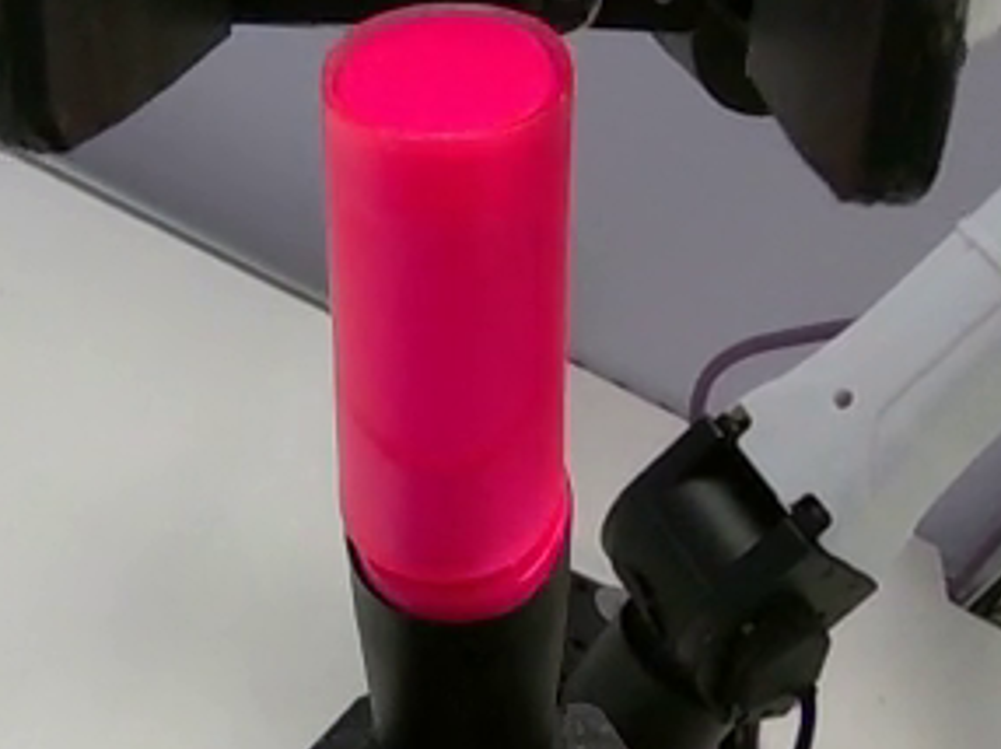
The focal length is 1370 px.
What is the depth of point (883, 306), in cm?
45.8
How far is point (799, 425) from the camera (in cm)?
45.9
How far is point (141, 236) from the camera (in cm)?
67.5
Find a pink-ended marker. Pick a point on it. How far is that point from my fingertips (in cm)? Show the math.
Where the fingertips would meet: at (477, 725), depth ≈ 14.9 cm
Pink-ended marker: at (446, 99), depth ≈ 8.1 cm
Ahead = object depth - fingertip depth = 8.1 - 14.9 = -6.8 cm
Right of the fingertips ≈ 0.1 cm
Down from the fingertips ≈ -4.5 cm
Total distance = √(ahead² + right² + down²) = √((-6.8)² + 0.1² + (-4.5)²) = 8.2 cm
